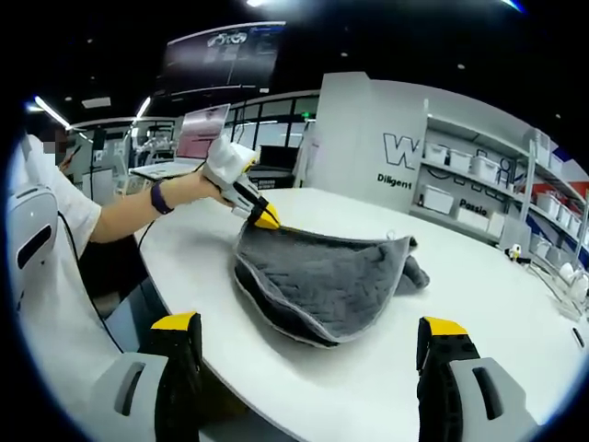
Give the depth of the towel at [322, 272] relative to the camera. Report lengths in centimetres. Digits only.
27.3
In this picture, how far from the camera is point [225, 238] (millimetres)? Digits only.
412
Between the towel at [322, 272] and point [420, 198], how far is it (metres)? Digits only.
2.435
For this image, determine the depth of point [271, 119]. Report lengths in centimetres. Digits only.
404.7
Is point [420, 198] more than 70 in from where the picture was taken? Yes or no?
Yes
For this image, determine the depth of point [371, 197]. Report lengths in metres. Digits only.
2.778
